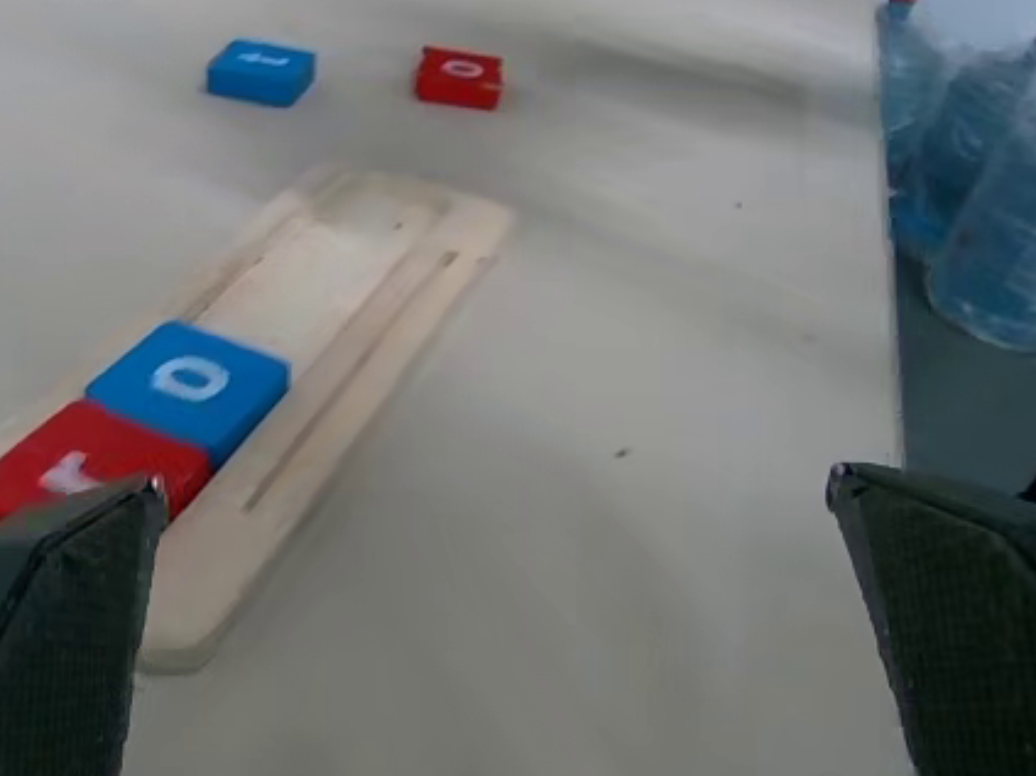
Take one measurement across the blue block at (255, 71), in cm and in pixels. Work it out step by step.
Real span ≈ 3.2 cm
Edges: (210, 62), (309, 83)
Apparent span = √((309 − 210)² + (83 − 62)²) = 101 px
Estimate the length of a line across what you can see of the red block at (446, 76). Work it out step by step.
Real span ≈ 3.1 cm
Edges: (414, 72), (504, 84)
Apparent span = √((504 − 414)² + (84 − 72)²) = 91 px
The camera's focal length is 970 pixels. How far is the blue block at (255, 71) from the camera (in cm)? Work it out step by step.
Distance from the camera = focal length × real span ÷ apparent span = 970 × 3.2 ÷ 101 = 30.7 cm
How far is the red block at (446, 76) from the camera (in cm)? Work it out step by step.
Distance from the camera = focal length × real span ÷ apparent span = 970 × 3.1 ÷ 91 = 33.0 cm
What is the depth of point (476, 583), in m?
0.172
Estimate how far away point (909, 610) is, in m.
0.087
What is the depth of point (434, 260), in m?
0.250
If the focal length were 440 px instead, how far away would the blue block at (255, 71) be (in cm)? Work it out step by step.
Distance from the camera = focal length × real span ÷ apparent span = 440 × 3.2 ÷ 101 = 13.9 cm
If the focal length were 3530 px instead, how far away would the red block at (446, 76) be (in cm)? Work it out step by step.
Distance from the camera = focal length × real span ÷ apparent span = 3530 × 3.1 ÷ 91 = 120.3 cm
